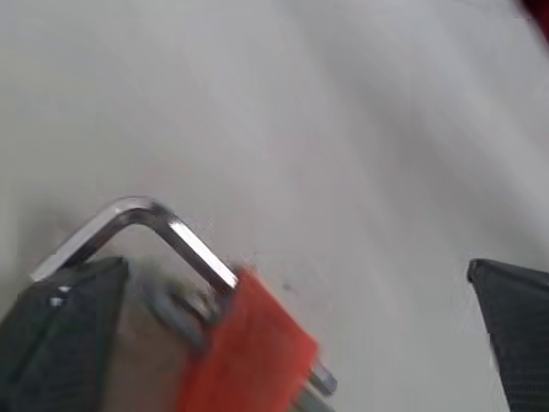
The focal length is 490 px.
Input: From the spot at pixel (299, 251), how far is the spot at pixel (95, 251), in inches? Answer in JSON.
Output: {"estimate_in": 2.5}
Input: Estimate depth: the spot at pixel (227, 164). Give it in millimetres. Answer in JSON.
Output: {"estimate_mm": 139}
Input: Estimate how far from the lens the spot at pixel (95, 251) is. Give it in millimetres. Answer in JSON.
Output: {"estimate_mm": 98}
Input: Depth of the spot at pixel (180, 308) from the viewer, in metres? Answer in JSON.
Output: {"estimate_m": 0.105}
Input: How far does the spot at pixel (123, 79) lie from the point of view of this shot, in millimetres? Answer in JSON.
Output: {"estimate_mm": 128}
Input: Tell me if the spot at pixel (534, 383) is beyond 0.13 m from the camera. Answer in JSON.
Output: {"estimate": false}
